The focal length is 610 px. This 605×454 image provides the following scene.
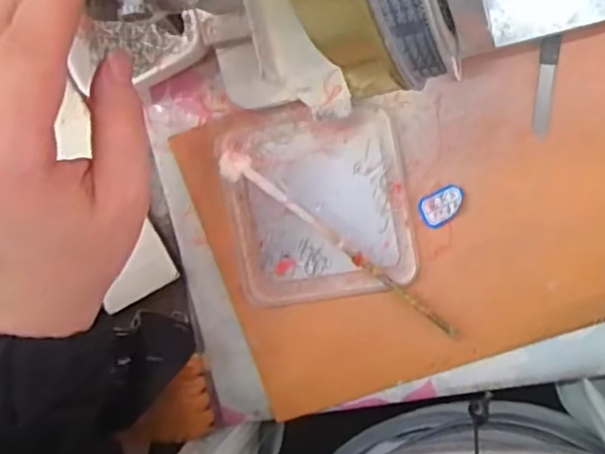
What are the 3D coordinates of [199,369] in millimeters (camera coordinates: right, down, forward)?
(-60, 89, 409)

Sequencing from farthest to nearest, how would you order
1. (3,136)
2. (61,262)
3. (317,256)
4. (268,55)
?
1. (317,256)
2. (268,55)
3. (61,262)
4. (3,136)

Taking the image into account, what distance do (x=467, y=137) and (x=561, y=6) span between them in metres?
0.086

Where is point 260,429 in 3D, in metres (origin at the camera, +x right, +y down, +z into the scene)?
(-0.024, 0.135, 0.429)

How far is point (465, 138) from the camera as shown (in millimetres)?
334

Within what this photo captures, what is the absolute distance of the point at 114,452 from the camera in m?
0.355

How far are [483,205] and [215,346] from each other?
191 millimetres

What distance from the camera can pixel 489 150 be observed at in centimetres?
33.1

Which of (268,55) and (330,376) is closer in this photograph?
(268,55)

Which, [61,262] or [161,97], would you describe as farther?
[161,97]

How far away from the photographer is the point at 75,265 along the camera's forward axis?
0.268 meters

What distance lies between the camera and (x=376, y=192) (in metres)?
0.355

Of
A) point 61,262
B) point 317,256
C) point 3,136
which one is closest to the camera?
point 3,136

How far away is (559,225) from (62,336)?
25.1 centimetres

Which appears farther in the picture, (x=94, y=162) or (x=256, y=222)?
(x=256, y=222)

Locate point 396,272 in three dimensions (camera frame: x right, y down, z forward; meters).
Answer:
(0.056, 0.027, 0.355)

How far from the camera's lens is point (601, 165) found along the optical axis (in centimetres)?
31.0

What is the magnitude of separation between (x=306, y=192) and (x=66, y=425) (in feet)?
0.543

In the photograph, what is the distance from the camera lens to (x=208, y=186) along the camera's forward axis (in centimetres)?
38.8

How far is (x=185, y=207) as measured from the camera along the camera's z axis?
1.317ft

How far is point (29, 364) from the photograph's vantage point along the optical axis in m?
0.276

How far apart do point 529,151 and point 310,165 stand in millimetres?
129

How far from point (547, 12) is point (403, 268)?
0.163 m
